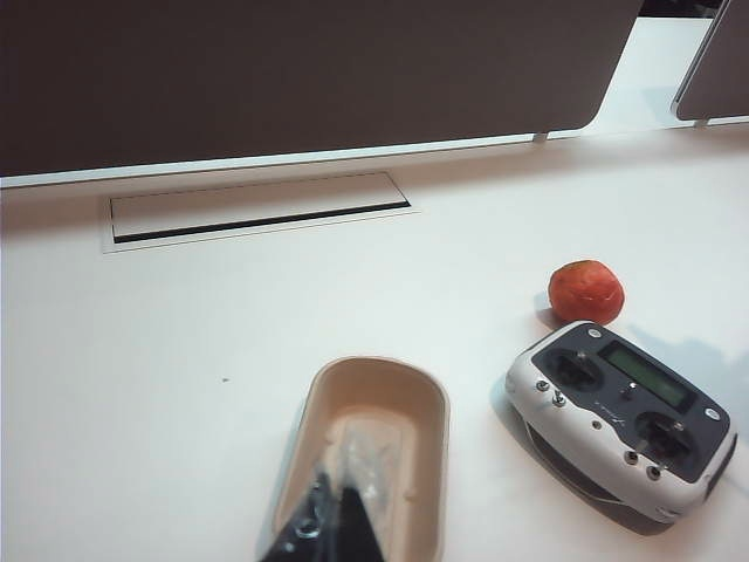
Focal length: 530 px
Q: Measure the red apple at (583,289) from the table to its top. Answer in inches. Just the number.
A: 2.8
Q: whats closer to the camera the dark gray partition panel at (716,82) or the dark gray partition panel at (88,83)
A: dark gray partition panel at (88,83)
